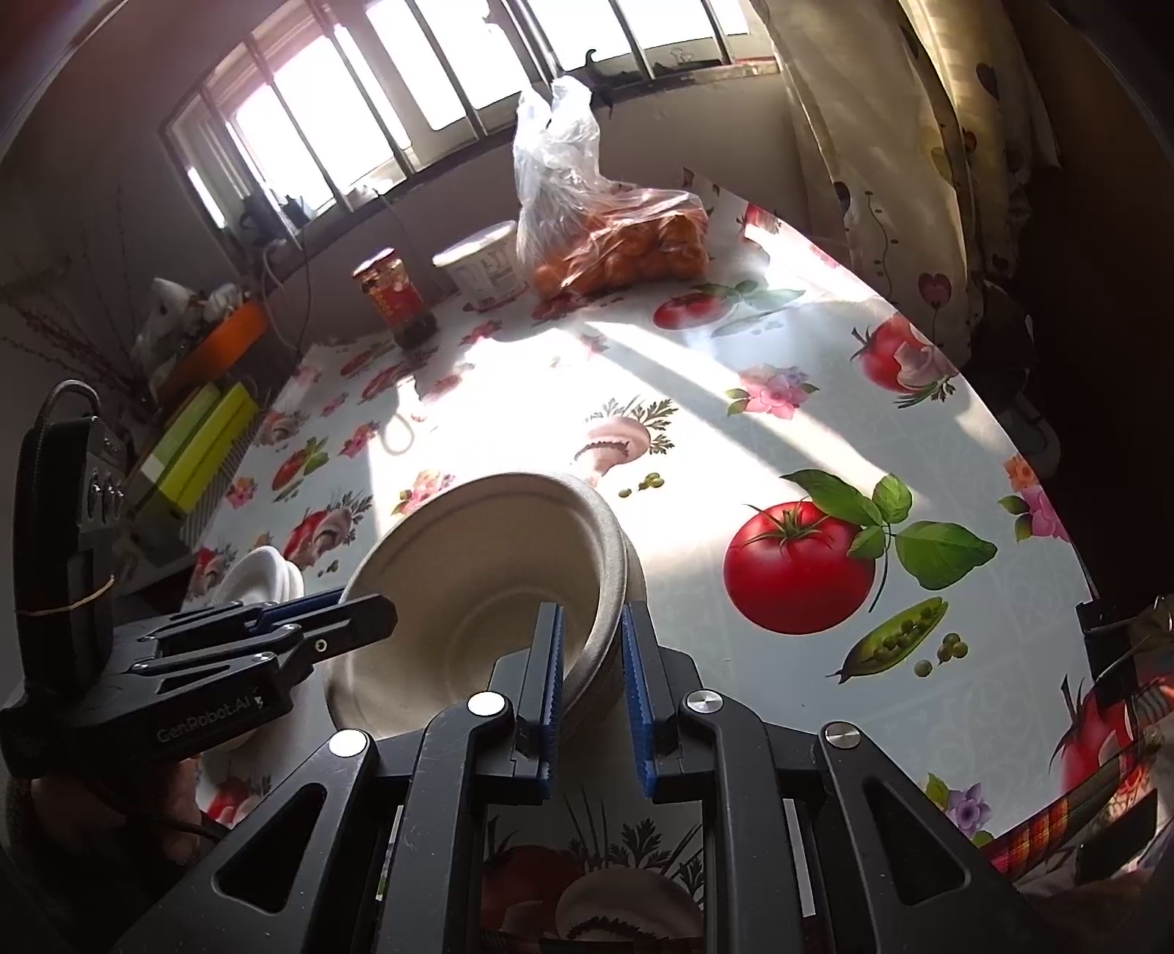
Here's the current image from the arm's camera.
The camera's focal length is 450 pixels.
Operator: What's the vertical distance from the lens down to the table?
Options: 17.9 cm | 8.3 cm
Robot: 17.9 cm
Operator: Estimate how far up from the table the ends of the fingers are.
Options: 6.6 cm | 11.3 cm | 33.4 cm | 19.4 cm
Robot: 6.6 cm
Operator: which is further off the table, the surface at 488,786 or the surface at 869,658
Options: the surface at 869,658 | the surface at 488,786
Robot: the surface at 488,786
